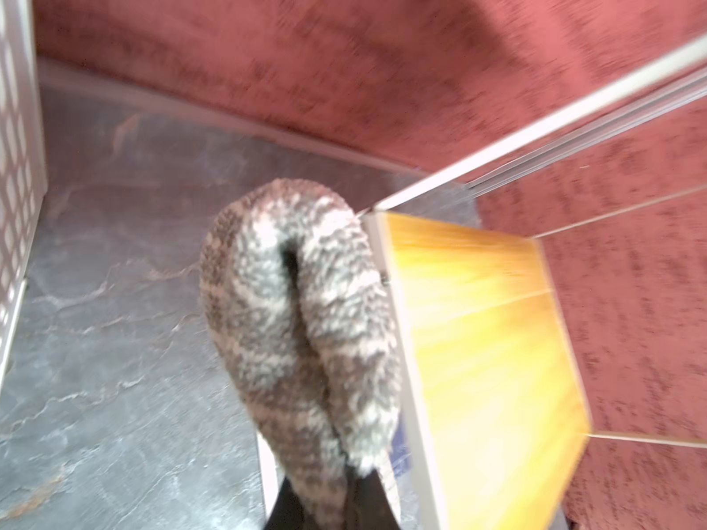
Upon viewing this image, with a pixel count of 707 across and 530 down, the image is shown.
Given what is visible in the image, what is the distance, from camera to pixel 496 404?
0.655 feet

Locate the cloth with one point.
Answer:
[301,320]

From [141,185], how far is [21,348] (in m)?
0.127

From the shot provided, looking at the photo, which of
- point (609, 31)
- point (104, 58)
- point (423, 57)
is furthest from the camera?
point (609, 31)

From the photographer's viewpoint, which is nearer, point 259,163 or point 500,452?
point 500,452

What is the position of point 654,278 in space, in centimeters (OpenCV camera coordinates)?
(54.3, 2.2, 58.5)

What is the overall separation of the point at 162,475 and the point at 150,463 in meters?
0.011

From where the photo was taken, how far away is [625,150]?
603 mm

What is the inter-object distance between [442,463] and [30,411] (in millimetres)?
229

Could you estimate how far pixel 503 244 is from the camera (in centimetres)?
28.4

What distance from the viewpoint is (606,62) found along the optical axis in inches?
16.92

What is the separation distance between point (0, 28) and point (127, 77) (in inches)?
8.88

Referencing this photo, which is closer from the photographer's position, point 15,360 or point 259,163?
point 15,360

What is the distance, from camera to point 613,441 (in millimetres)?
635

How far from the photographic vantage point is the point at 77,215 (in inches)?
7.53

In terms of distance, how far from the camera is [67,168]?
0.193 meters

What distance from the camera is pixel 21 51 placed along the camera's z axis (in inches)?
3.66

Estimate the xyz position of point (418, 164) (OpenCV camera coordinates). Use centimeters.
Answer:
(12.4, -18.4, 59.6)
